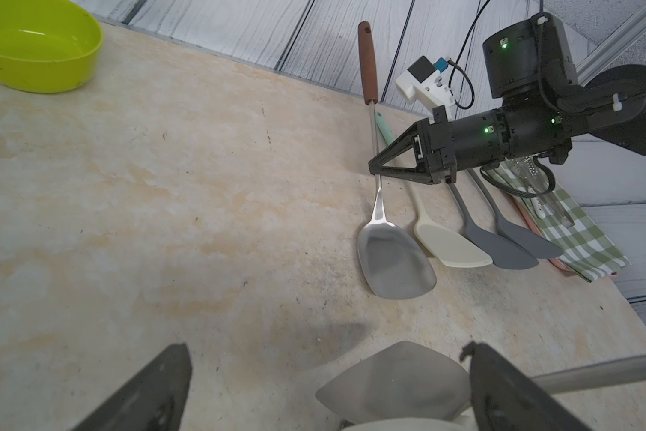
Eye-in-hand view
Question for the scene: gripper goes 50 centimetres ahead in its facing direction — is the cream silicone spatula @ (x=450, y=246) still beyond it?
No.
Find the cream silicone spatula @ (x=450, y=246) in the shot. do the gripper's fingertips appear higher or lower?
Lower.
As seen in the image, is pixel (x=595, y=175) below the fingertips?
No.
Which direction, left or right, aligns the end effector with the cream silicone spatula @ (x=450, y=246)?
Right.
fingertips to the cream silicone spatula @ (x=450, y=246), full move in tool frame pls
Right 17.1 centimetres, then down 14.4 centimetres, then forward 24.3 centimetres.
